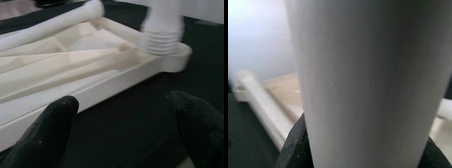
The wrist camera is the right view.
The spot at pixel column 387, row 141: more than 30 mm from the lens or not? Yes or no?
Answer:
yes
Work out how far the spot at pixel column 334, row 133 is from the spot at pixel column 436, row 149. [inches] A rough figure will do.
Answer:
About 2 in.
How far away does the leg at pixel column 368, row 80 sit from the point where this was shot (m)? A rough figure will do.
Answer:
0.04 m or so.
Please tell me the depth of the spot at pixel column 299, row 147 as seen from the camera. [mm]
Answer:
61 mm, roughly.
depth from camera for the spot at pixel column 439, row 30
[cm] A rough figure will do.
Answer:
The camera is 4 cm from the spot at pixel column 439, row 30.
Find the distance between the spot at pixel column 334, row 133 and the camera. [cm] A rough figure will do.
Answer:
The camera is 5 cm from the spot at pixel column 334, row 133.
